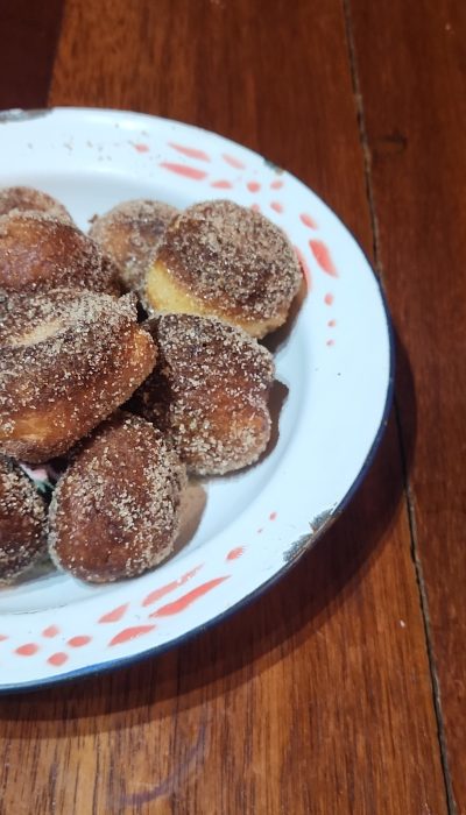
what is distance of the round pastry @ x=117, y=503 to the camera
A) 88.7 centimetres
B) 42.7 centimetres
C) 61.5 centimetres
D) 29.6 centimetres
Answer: B
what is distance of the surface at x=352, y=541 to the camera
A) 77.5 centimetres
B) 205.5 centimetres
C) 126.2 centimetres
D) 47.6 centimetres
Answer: D
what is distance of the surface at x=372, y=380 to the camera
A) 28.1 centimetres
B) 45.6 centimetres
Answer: B
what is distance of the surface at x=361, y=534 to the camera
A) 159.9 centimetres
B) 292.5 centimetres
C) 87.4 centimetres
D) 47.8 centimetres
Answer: D
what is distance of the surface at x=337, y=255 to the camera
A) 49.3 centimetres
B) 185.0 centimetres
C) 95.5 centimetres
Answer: A
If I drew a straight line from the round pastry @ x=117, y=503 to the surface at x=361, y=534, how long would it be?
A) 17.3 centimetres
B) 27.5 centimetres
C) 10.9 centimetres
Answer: C
